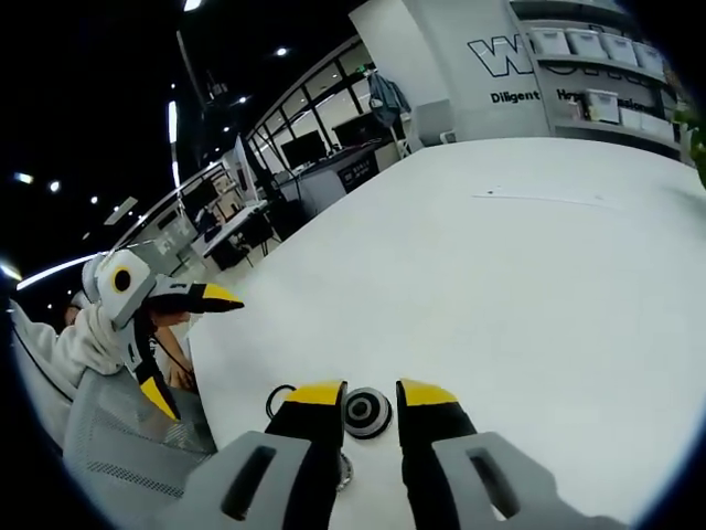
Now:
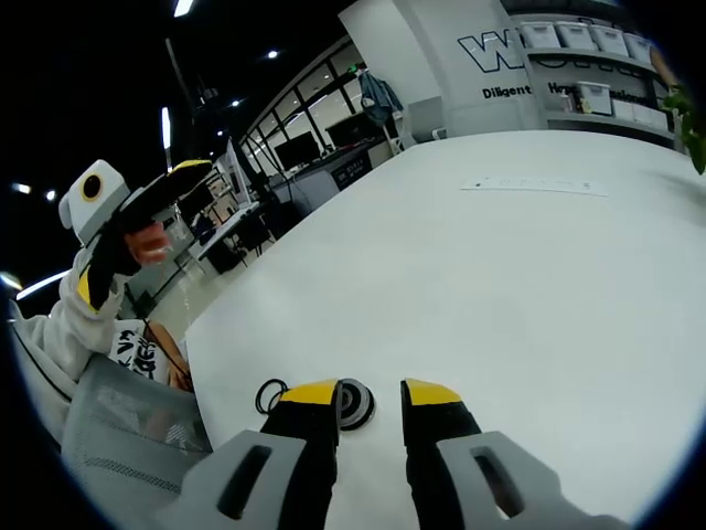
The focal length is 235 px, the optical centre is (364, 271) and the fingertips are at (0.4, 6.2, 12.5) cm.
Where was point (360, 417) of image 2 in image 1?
[379, 427]
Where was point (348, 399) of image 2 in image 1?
[366, 409]
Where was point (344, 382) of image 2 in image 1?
[361, 390]
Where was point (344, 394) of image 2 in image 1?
[362, 403]
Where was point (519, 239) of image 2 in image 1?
[529, 249]
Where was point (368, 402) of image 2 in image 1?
[387, 412]
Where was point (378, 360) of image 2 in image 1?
[381, 363]
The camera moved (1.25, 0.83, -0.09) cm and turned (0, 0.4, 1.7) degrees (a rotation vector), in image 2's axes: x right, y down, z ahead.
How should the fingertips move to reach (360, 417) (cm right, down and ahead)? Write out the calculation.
Same point in image 1: (379, 427)
Lens distortion: too large to triangulate
Estimated depth ≈ 14.8 cm
Right of the camera ≈ -0.3 cm
Down from the camera ≈ 10.6 cm
Offset = (right, down, depth) - fingertips = (-0.3, 10.6, 14.8) - (0.4, 6.2, 12.5) = (-0.7, 4.4, 2.3) cm
Between the fingers? no
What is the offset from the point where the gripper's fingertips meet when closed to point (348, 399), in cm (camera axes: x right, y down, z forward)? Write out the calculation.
Same point in image 1: (366, 409)
Lens distortion: too large to triangulate
Estimated depth ≈ 15.8 cm
Right of the camera ≈ -1.3 cm
Down from the camera ≈ 9.6 cm
Offset = (right, down, depth) - fingertips = (-1.3, 9.6, 15.8) - (0.4, 6.2, 12.5) = (-1.7, 3.4, 3.3) cm
Between the fingers? no
